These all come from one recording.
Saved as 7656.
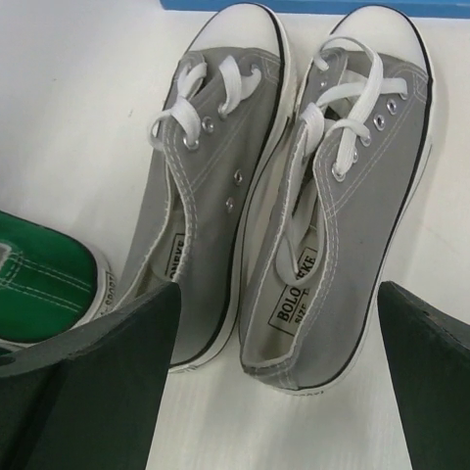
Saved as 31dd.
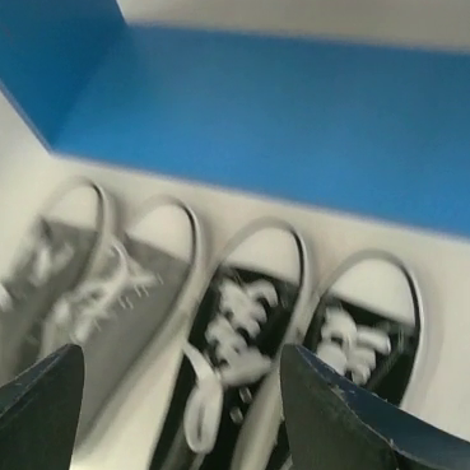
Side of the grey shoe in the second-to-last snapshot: right.
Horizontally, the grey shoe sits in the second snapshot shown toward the left.
